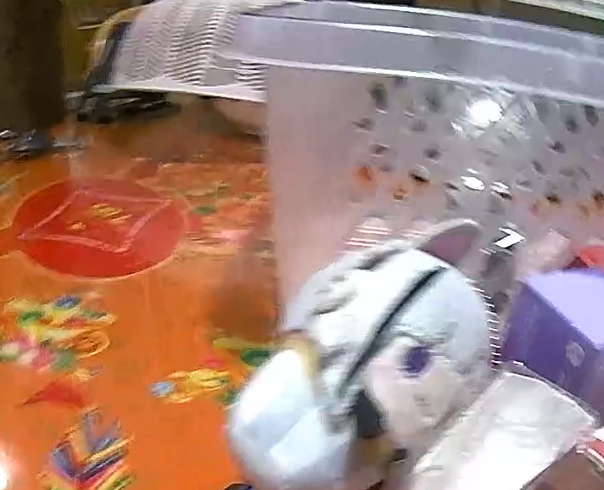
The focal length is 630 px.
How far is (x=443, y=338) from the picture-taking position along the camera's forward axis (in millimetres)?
163

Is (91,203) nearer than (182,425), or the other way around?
(182,425)

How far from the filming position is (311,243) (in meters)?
0.240

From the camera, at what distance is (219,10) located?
0.467 m

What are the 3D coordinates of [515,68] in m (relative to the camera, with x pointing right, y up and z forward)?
(0.062, 0.056, 0.180)

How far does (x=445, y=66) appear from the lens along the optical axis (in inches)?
7.24

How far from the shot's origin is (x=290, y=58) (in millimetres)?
196

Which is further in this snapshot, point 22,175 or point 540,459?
point 22,175

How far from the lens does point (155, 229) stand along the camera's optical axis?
0.376m

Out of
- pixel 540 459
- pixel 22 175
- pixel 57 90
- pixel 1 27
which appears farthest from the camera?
pixel 57 90

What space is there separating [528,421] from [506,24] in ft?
0.884

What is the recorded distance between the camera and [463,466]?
13.8cm

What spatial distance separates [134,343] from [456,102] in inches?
6.49

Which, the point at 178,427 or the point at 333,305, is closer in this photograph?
the point at 333,305

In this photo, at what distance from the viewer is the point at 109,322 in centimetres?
28.0

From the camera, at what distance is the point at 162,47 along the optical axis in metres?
0.474

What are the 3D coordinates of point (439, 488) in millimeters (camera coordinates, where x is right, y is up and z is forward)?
(31, -56, 136)

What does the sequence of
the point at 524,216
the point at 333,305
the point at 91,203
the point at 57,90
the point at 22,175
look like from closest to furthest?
1. the point at 333,305
2. the point at 524,216
3. the point at 91,203
4. the point at 22,175
5. the point at 57,90

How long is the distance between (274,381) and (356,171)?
89 mm

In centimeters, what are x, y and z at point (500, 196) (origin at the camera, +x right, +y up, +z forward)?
(6.8, 1.8, 21.1)

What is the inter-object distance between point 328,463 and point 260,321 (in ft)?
0.442

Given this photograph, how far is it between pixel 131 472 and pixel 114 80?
40.1 cm

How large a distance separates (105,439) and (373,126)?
0.464 ft
